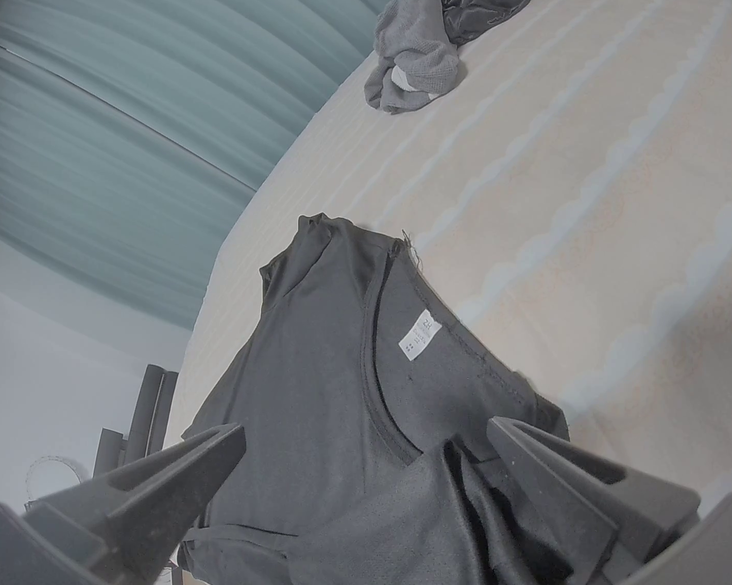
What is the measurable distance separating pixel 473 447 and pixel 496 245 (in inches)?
4.77

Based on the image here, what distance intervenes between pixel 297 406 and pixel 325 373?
0.162 ft

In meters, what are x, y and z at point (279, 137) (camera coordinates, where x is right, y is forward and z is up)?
(-0.482, 1.337, 0.879)

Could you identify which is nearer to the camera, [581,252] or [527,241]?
[581,252]

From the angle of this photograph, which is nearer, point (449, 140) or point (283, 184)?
point (449, 140)

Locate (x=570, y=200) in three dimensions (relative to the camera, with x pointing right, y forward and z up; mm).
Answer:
(125, 134, 56)

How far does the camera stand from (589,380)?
0.317 feet

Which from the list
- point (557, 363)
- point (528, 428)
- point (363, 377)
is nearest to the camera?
point (528, 428)

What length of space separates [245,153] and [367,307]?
1.561 meters

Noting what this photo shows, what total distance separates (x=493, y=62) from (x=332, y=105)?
76.6cm

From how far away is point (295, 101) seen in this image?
1.215m

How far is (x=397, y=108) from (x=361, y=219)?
225 mm

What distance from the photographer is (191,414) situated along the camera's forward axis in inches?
21.03

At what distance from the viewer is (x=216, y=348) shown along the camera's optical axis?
566 mm

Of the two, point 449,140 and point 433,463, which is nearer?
point 433,463

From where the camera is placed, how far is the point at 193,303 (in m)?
2.134

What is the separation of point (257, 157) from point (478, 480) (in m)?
1.699

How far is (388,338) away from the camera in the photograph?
0.650ft

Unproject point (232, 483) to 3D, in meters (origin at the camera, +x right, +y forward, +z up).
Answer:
(-0.168, 0.269, -0.242)

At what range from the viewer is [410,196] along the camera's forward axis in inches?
9.90

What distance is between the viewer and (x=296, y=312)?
315 millimetres

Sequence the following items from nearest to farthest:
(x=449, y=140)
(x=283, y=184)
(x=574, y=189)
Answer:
(x=574, y=189), (x=449, y=140), (x=283, y=184)

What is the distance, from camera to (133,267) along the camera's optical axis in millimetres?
1700
